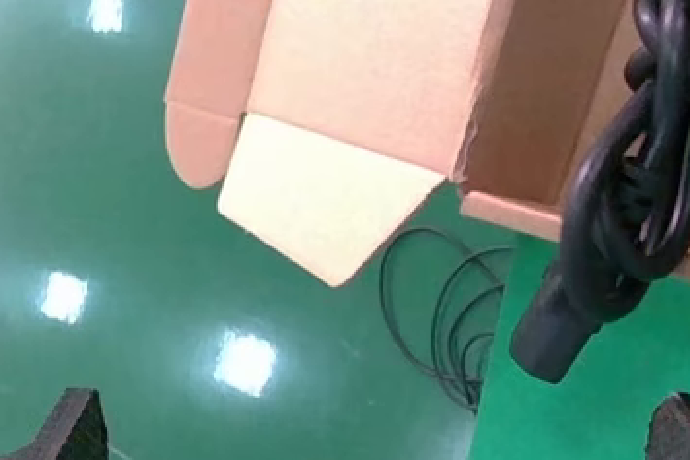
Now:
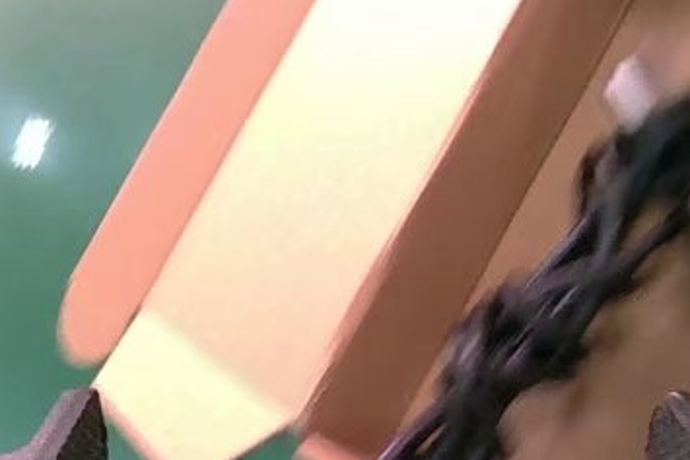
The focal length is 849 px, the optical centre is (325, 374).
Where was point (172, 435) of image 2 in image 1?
[312, 236]
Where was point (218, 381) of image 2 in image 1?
[348, 162]
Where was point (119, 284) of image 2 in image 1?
[216, 92]
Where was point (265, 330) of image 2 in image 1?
[387, 87]
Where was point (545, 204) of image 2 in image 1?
out of view
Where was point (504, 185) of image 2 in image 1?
out of view
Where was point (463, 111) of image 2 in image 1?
out of view
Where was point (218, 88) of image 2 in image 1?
out of view
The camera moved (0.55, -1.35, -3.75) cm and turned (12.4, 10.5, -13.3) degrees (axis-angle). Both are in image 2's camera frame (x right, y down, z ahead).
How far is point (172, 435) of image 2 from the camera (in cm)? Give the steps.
Same point in image 1: (312, 236)
Lens distortion: small
Corrected for the turn = (312, 236) rotated by (-12.4, -10.5, 13.3) degrees = (167, 402)
Disparity in y = 402 - 435 = -33 px
Pixels from centre = 402 - 374 = 28 px
Depth = (focal length * move down - pixels from centre * move ahead) / disparity = (849 * (-1.35) - 28 * (-3.75)) / (-33) = (-1146.15 - (-105)) / (-33) = -1041.15 / (-33) = 31.6 cm
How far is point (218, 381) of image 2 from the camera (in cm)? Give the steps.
Same point in image 1: (348, 162)
Lens distortion: small
Corrected for the turn = (348, 162) rotated by (-12.4, -10.5, 13.3) degrees = (220, 341)
Disparity in y = 341 - 381 = -40 px
Pixels from centre = 341 - 374 = -33 px
Depth = (focal length * move down - pixels from centre * move ahead) / disparity = (849 * (-1.35) - (-33) * (-3.75)) / (-40) = (-1146.15 - 123.75) / (-40) = -1269.9 / (-40) = 31.7 cm
